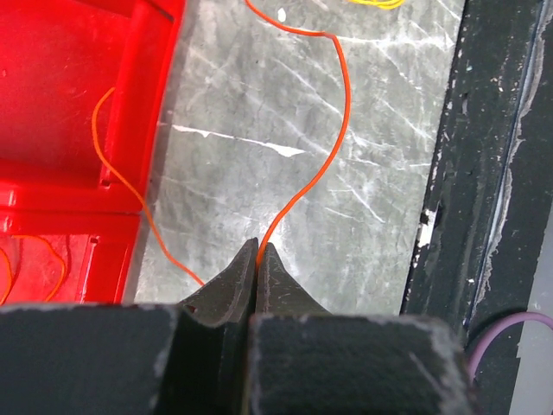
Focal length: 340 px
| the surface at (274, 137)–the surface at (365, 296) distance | 13.8 centimeters. |
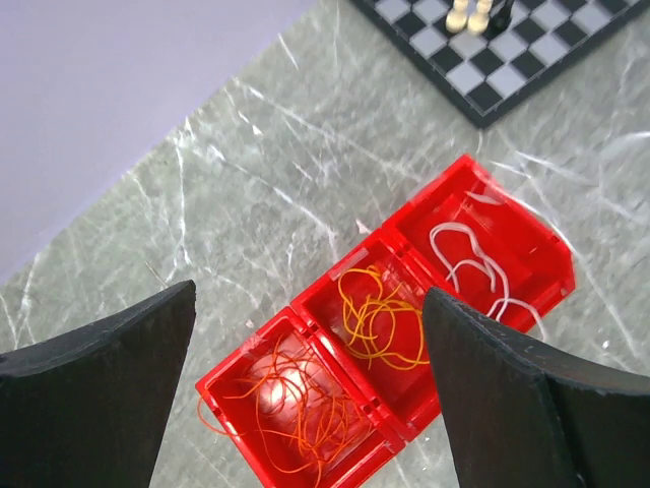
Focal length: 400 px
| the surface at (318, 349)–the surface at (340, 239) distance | 15.1 centimeters. |
